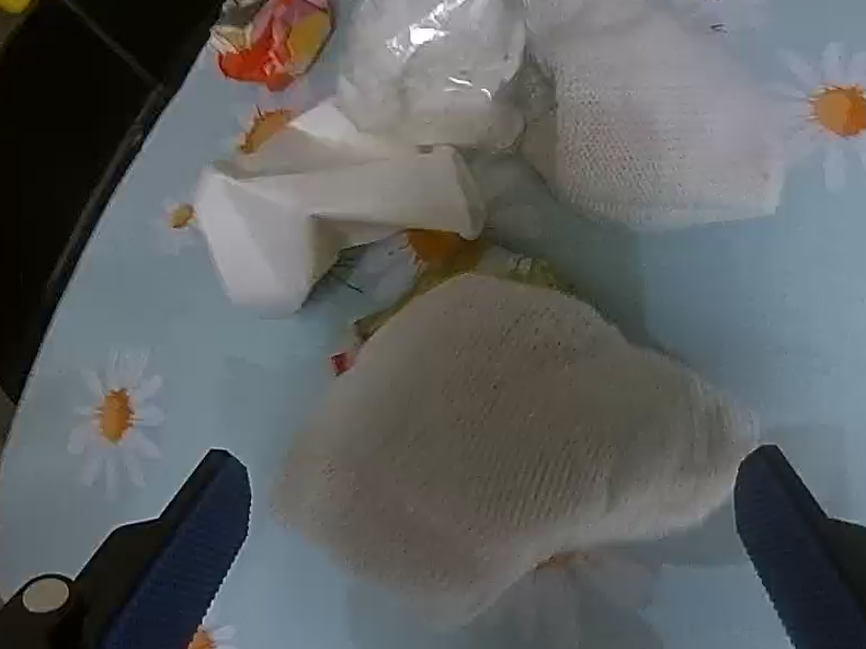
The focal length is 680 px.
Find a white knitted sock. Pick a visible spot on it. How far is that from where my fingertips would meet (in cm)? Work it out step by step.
Where the fingertips would meet: pixel (492, 467), depth ~ 12.9 cm
White knitted sock: pixel (497, 432), depth ~ 12.6 cm
Forward = object depth - fingertip depth = 12.6 - 12.9 = -0.3 cm
Right of the fingertips ~ 0.1 cm
Down from the fingertips ~ -0.8 cm
Straight-line distance = sqrt(forward**2 + right**2 + down**2) = sqrt((-0.3)**2 + 0.1**2 + (-0.8)**2) = 0.9 cm
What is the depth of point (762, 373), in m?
0.16
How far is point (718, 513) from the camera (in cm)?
15.2
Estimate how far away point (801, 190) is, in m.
0.17
